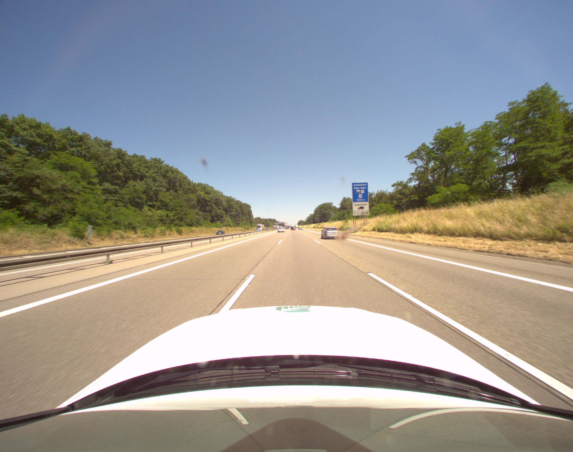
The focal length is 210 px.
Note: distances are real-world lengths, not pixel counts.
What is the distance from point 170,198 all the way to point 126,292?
70.7 m

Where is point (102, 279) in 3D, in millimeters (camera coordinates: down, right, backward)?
(1643, -5752, -6547)

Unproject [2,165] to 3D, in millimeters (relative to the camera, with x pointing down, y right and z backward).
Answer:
(-8314, -40994, -30526)

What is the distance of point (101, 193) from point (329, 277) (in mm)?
51986

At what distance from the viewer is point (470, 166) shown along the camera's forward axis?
124ft

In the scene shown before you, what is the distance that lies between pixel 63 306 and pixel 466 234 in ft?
66.0

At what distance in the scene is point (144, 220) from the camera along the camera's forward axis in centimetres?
4735

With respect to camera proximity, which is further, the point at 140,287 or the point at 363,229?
the point at 363,229

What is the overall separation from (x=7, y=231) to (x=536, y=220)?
150ft

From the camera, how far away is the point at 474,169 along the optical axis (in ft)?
118

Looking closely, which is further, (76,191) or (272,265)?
(76,191)

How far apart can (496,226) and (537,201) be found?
7.92 ft

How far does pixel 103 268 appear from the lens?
859cm

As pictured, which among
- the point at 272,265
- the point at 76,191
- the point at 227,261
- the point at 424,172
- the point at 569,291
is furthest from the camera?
the point at 424,172

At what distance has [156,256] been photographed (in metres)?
12.1

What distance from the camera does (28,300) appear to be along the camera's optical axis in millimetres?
4685

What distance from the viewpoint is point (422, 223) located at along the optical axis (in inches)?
814

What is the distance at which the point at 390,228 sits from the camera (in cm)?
2704

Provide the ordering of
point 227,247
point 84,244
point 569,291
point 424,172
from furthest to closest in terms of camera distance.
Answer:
point 424,172 → point 84,244 → point 227,247 → point 569,291

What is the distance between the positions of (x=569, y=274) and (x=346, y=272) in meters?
6.46

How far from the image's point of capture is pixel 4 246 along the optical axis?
21.4m

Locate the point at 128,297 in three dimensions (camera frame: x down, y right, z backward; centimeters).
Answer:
(160, -360, -476)

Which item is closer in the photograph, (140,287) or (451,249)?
(140,287)
